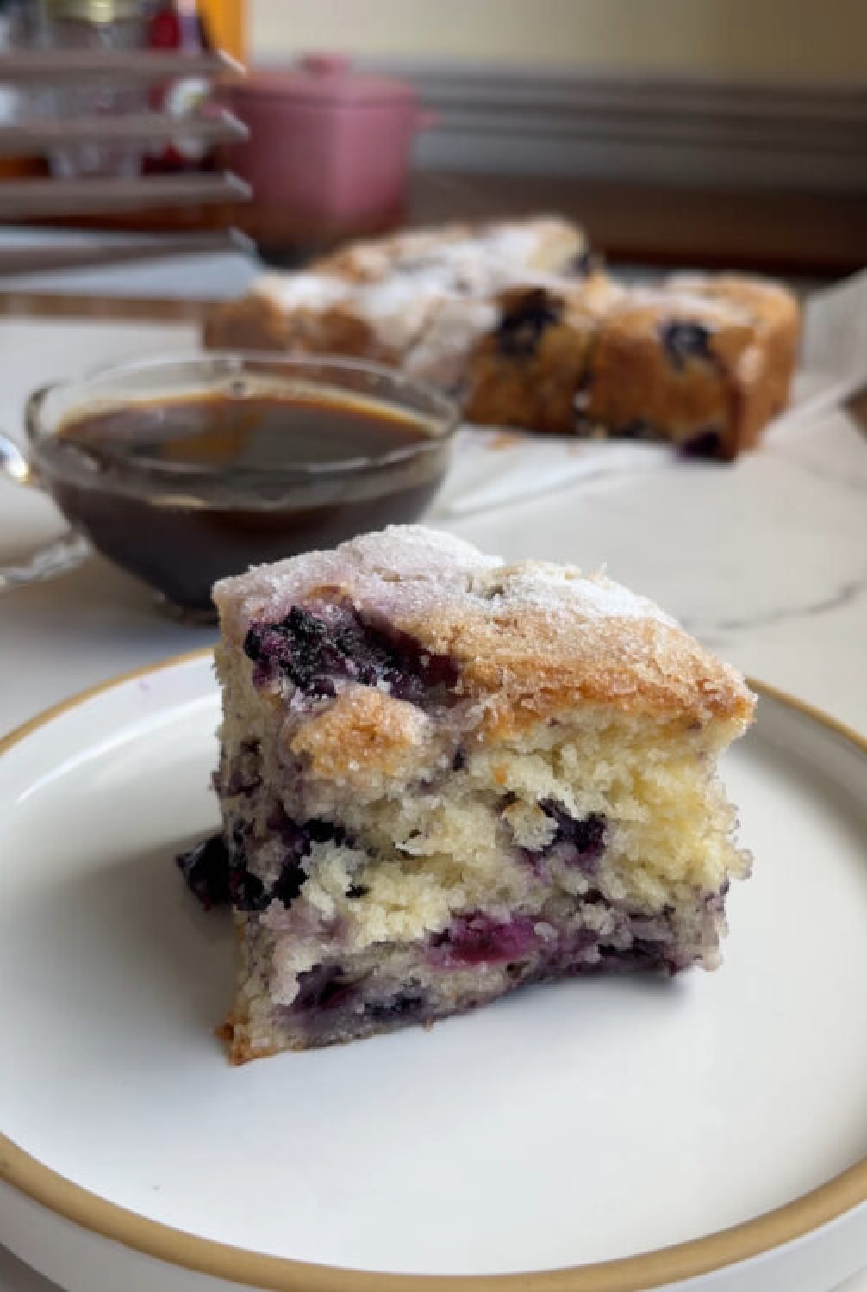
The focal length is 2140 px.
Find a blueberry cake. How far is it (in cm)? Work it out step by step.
Pixel: (536, 331)
Opposite edges: (221, 305), (790, 372)
Apparent span = sqrt((790 - 221)**2 + (372 - 305)**2) = 573 px
True span ~ 20.0 cm
Distance from the camera = focal length * true span / apparent span = 2140 * 20.0 / 573 = 74.7 cm
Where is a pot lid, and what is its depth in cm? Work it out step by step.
Pixel: (326, 83)
Opposite edges: (240, 81), (412, 88)
Apparent span = sqrt((412 - 240)**2 + (88 - 81)**2) = 172 px
True span ~ 8.1 cm
Distance from the camera = focal length * true span / apparent span = 2140 * 8.1 / 172 = 100.8 cm
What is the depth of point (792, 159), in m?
1.228
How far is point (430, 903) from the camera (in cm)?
44.7
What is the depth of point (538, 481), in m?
0.694
